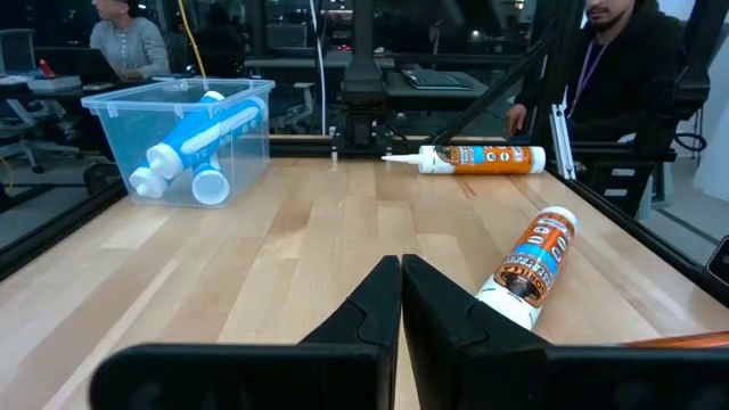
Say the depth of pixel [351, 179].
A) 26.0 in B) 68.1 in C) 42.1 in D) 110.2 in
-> A)
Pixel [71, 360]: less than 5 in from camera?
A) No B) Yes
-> A)
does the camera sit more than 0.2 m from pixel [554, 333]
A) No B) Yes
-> B)
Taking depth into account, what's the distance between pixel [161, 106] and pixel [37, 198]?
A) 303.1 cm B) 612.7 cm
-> A)
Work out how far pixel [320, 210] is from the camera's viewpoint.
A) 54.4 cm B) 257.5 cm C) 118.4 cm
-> A)
